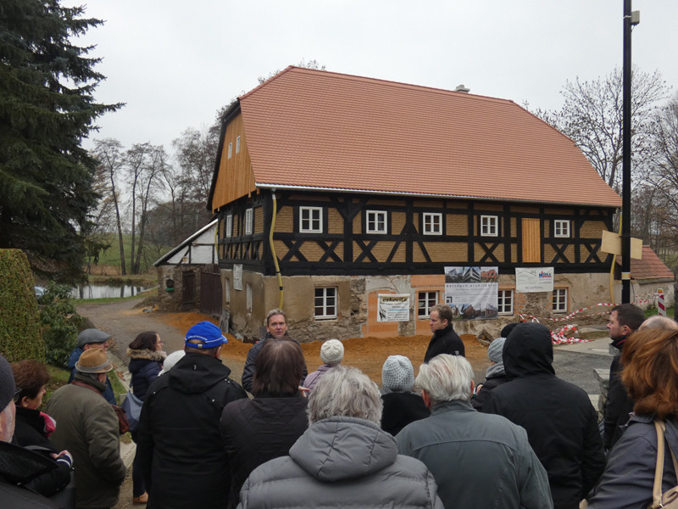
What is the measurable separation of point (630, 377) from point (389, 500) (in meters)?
1.15

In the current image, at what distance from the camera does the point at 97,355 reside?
3.71m

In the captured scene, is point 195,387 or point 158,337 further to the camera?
point 158,337

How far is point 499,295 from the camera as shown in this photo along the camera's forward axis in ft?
55.8

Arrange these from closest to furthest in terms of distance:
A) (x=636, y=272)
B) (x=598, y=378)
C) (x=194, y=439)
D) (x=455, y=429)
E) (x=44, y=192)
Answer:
1. (x=455, y=429)
2. (x=194, y=439)
3. (x=598, y=378)
4. (x=44, y=192)
5. (x=636, y=272)

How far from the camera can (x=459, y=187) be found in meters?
15.9

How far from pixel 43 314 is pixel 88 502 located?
7.87 metres

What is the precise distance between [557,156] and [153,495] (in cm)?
2007

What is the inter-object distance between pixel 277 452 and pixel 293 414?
8.3 inches

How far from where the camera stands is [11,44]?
474 inches

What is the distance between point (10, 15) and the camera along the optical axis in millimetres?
12578

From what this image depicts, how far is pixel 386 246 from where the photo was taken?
1524 centimetres

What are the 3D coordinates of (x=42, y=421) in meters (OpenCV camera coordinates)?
(-1.68, 0.95, 2.74)

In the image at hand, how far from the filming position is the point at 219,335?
326 centimetres

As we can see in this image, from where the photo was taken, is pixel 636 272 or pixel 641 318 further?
pixel 636 272

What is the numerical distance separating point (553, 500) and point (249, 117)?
14033 mm

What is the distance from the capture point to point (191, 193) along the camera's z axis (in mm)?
34688

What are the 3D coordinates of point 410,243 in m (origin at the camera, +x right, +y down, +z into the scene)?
(2.30, -0.37, 15.52)

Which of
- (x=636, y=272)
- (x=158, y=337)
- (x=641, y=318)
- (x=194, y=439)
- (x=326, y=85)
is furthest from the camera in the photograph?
(x=636, y=272)

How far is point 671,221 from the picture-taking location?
2595 cm

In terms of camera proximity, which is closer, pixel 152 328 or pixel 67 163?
pixel 67 163

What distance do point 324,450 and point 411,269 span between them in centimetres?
1395

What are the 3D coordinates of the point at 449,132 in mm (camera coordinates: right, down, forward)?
(4146, -4559, 18094)
